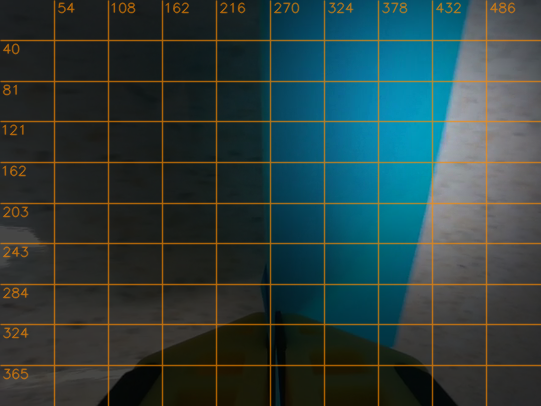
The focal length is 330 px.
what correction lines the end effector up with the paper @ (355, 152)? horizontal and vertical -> 2.5 centimetres to the right, 4.1 centimetres up
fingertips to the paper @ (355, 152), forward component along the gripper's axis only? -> 3.3 centimetres
